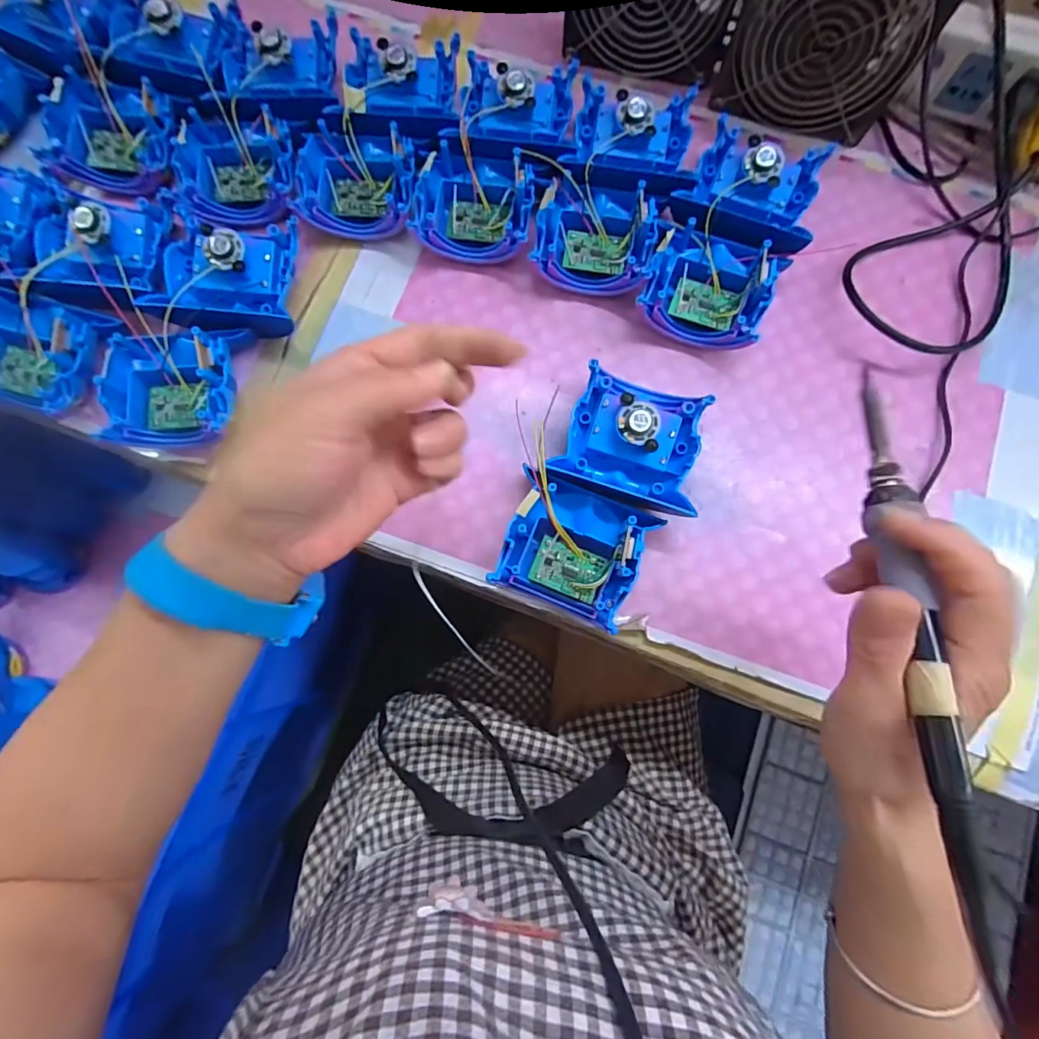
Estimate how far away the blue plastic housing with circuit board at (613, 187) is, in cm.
35.5
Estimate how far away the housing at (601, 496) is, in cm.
31.5
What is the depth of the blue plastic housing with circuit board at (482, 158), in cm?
36.1
